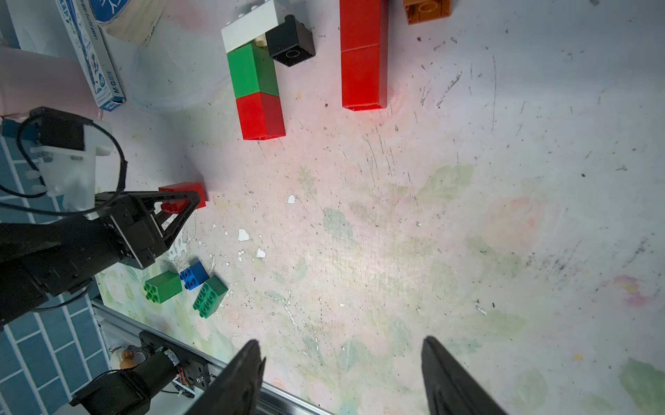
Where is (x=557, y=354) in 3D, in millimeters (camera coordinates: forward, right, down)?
(215, 204, 121)

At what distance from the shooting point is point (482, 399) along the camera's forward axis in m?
0.064

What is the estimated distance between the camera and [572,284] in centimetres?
19.7

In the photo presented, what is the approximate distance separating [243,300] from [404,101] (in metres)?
0.341

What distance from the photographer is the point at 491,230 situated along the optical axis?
210 mm

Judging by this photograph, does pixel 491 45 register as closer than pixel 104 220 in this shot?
Yes

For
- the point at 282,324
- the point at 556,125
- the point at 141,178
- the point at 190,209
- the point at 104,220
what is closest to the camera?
the point at 556,125

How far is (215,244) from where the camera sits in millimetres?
357

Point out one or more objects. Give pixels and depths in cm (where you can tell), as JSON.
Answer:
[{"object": "brown brick", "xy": [425, 9]}, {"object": "red column", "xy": [364, 53], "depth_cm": 18.5}]

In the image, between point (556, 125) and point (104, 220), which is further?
point (104, 220)

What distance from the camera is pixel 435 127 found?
0.206 metres

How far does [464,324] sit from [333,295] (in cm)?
14.7

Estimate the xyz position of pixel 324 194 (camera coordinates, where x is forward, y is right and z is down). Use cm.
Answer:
(26.5, -1.3, -2.0)

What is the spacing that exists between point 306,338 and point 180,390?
42.0 centimetres

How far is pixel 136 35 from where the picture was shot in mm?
292

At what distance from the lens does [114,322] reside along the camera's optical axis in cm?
57.0

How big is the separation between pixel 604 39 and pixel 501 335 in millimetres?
233

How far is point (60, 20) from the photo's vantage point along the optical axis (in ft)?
1.188
